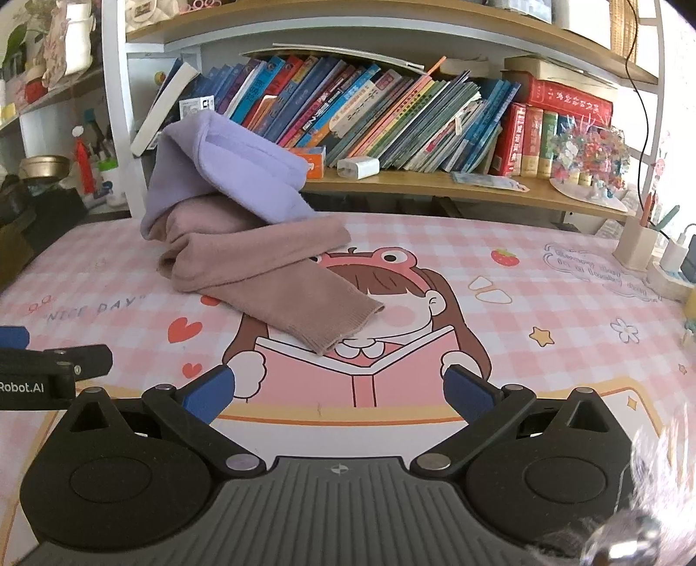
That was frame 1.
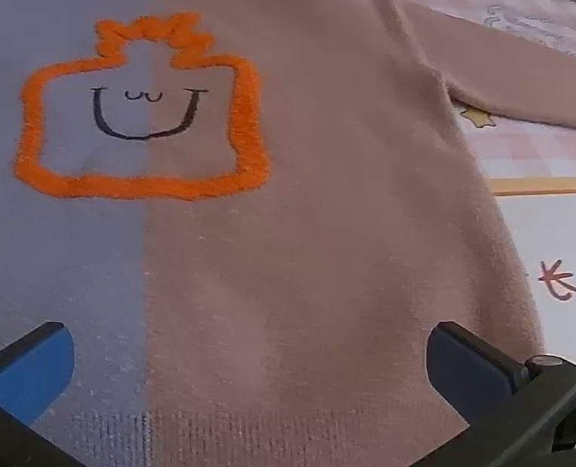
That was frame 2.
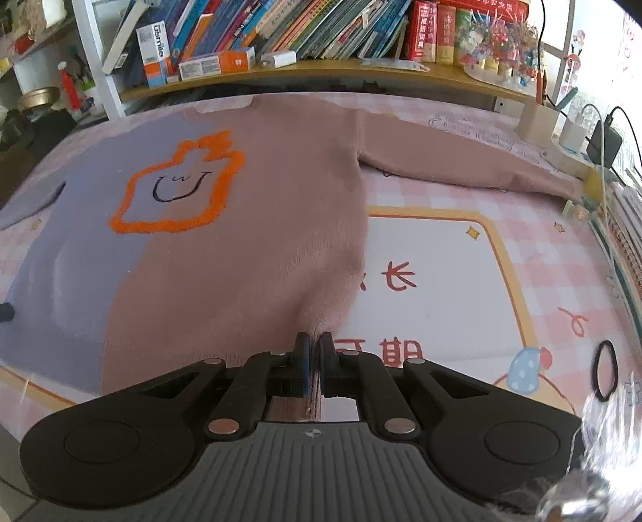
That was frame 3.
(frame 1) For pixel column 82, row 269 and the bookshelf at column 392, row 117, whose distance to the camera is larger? bookshelf at column 392, row 117
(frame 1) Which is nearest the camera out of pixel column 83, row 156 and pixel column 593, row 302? pixel column 593, row 302
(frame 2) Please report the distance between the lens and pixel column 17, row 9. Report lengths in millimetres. 360
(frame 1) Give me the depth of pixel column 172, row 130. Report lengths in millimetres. 251
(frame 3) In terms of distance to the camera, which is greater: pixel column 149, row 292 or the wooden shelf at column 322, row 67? wooden shelf at column 322, row 67
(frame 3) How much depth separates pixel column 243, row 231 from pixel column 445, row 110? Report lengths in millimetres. 176
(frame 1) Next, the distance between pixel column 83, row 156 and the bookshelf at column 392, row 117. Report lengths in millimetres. 573
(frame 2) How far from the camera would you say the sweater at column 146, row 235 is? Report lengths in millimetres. 252
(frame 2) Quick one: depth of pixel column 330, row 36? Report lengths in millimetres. 391
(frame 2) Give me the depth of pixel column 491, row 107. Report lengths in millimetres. 370
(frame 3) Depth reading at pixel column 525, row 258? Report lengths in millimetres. 219
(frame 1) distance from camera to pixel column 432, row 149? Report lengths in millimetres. 486
